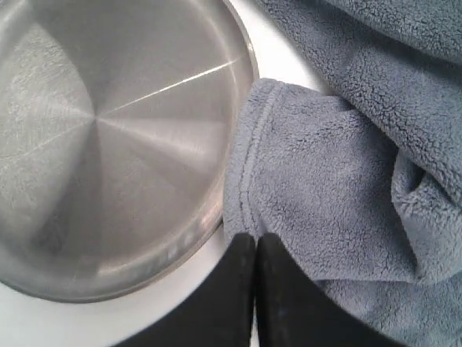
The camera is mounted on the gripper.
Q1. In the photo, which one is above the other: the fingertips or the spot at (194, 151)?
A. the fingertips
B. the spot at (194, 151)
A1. B

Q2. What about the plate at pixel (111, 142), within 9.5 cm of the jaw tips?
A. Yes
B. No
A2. B

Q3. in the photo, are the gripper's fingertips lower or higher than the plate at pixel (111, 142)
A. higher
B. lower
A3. B

